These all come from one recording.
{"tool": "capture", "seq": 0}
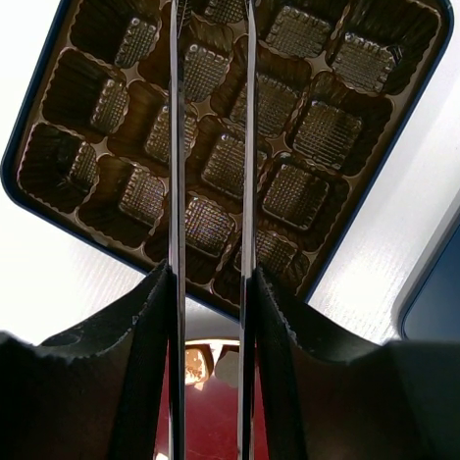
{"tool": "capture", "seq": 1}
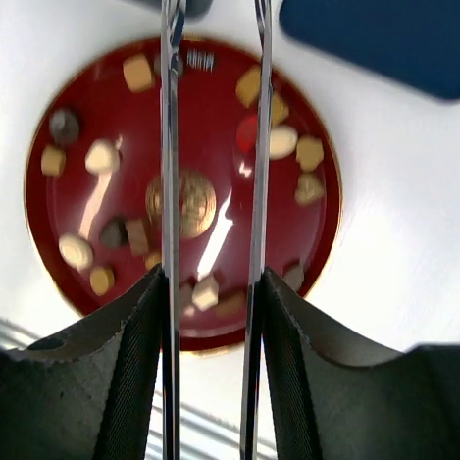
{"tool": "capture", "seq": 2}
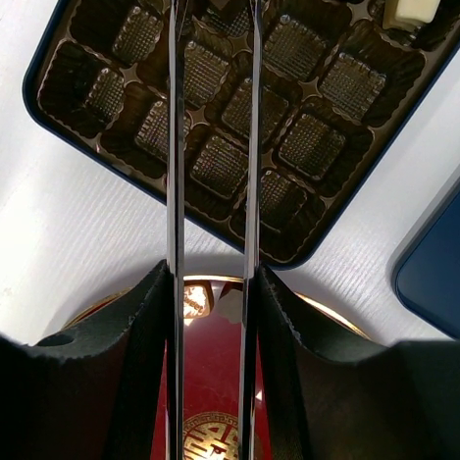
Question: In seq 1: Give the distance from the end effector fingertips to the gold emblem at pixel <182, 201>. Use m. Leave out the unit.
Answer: 0.234

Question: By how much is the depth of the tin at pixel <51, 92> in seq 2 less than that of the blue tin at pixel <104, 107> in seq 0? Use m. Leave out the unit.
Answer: 0.034

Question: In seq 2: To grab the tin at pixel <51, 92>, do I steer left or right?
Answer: left

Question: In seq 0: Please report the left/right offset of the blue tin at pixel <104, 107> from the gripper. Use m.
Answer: 0.073 left

